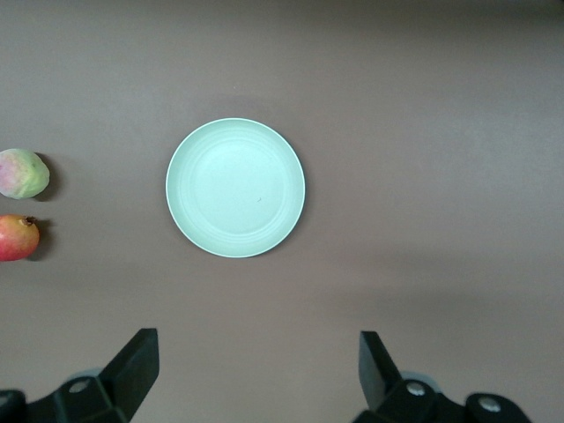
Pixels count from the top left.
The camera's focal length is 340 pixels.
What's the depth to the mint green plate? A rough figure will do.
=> 57 centimeters.
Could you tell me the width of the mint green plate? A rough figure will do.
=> 23 centimeters.
